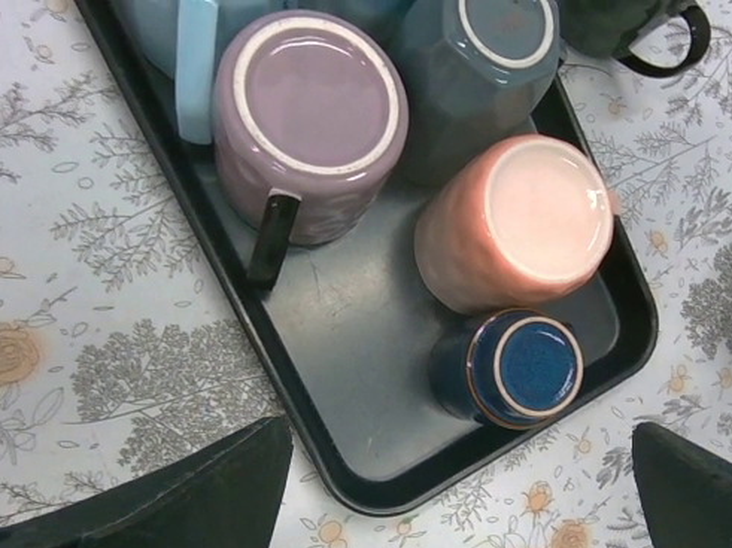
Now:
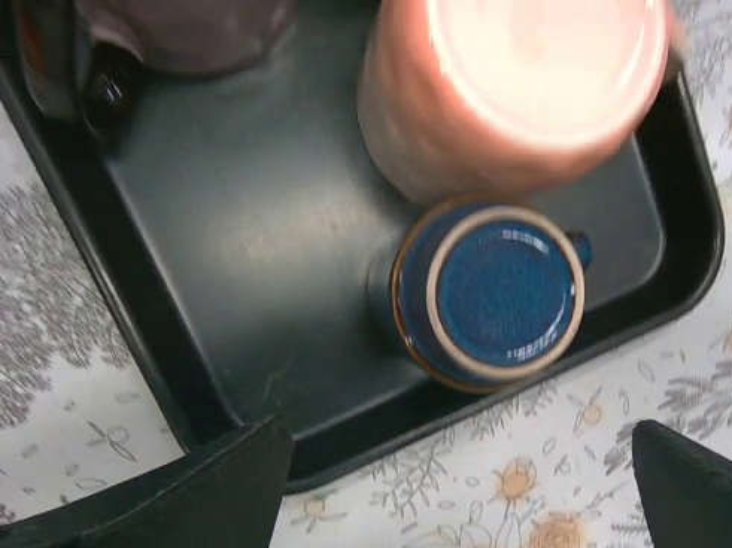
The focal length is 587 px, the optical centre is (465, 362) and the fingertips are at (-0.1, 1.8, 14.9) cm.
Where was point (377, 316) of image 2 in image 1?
[439, 388]
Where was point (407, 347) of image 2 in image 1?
[478, 405]
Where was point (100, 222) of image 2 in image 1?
[268, 342]
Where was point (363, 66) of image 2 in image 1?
[425, 235]
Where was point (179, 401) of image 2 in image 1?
[322, 457]
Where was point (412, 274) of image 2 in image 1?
[480, 359]
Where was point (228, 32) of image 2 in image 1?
[337, 219]
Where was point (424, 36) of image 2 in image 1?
[484, 229]
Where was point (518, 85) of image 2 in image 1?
[535, 250]
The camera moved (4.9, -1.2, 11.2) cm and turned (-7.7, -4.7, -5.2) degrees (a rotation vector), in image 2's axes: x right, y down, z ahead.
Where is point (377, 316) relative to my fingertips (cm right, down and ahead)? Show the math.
In image 1: (439, 388)
Lens distortion: small
Without the rotation = (439, 388) rotated by (7.7, 4.7, 5.2) degrees = (489, 309)
Disparity in x = 489 - 377 = 112 px
Pixels from centre = 489 - 465 = 24 px
Depth = (focal length * move right - pixels from centre * move ahead) / disparity = (587 * 4.9 - 24 * 11.2) / 112 = (2876.3 - 268.8) / 112 = 2607.5 / 112 = 23.3 cm
Right of the camera = (x - centre x) * depth / focal length = (377 - 465) * 23.3 / 587 = -3.5 cm
Down from the camera = (y - centre y) * depth / focal length = (316 - 362) * 23.3 / 587 = -1.8 cm
From the fingertips = (right, down, depth) - fingertips = (-3.5, -1.8, 23.3) - (-0.1, 1.8, 14.9) = (-3.4, -3.6, 8.4) cm
Would the fingertips close on that exact spot? no
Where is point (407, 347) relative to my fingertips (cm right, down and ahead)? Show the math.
In image 1: (478, 405)
Lens distortion: small
Without the rotation = (478, 405) rotated by (7.7, 4.7, 5.2) degrees = (526, 329)
Disparity in x = 526 - 407 = 119 px
Pixels from centre = 526 - 465 = 61 px
Depth = (focal length * move right - pixels from centre * move ahead) / disparity = (587 * 4.9 - 61 * 11.2) / 119 = (2876.3 - 683.2) / 119 = 2193.1 / 119 = 18.4 cm
Right of the camera = (x - centre x) * depth / focal length = (407 - 465) * 18.4 / 587 = -1.8 cm
Down from the camera = (y - centre y) * depth / focal length = (347 - 362) * 18.4 / 587 = -0.5 cm
From the fingertips = (right, down, depth) - fingertips = (-1.8, -0.5, 18.4) - (-0.1, 1.8, 14.9) = (-1.7, -2.3, 3.5) cm
Would the fingertips close on that exact spot? no
